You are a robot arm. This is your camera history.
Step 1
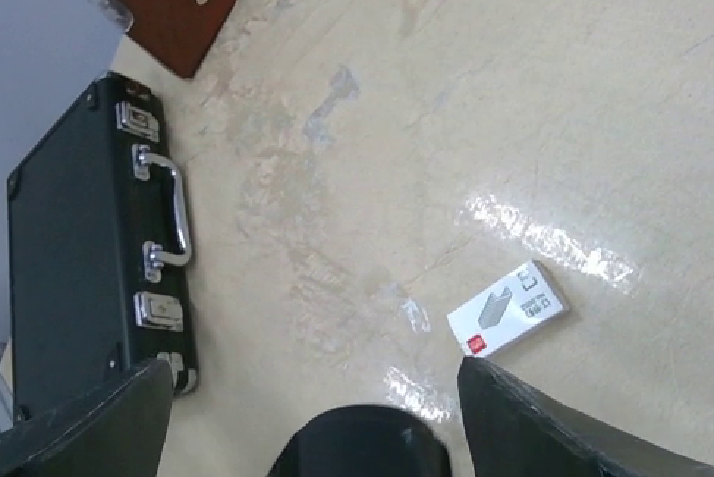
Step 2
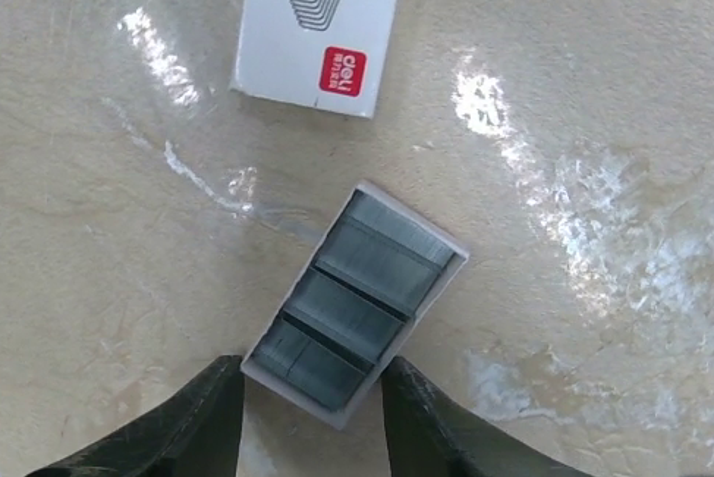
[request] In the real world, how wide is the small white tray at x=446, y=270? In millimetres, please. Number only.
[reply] 31
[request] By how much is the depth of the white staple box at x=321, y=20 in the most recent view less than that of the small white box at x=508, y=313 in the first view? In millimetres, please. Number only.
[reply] 175
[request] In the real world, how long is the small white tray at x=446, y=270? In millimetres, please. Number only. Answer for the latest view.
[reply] 59
